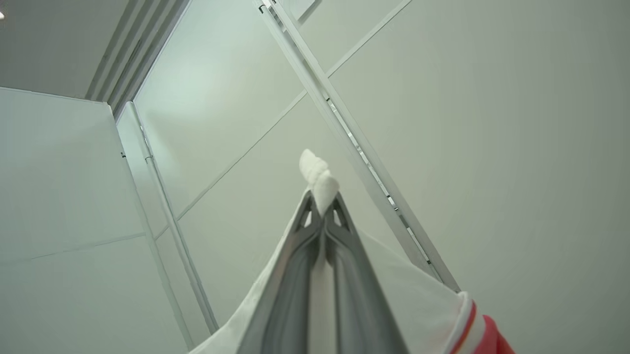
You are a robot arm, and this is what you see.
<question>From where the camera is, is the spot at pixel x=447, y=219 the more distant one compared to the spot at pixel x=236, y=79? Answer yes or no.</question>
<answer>No.</answer>
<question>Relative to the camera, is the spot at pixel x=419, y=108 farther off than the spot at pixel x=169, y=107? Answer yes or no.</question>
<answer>No.</answer>
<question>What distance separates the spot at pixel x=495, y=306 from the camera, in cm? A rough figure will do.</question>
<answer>Around 56 cm.</answer>
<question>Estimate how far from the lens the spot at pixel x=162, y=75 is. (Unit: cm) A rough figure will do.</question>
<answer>Around 120 cm.</answer>
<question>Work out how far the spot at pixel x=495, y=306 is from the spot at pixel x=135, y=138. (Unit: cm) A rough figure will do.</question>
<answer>Around 166 cm.</answer>
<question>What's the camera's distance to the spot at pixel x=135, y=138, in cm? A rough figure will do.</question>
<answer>Around 129 cm.</answer>
